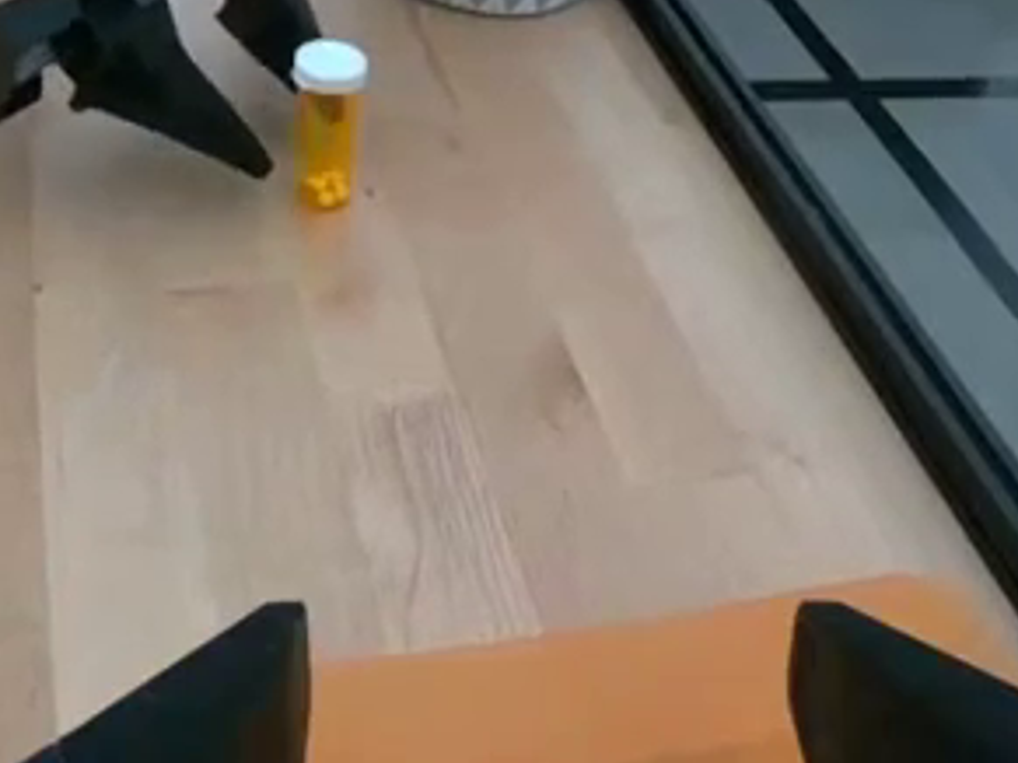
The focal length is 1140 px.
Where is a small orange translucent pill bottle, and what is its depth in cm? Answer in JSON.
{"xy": [330, 61], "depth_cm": 41.3}
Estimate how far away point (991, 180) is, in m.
2.04
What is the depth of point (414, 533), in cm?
35.6
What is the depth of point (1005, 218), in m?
1.96
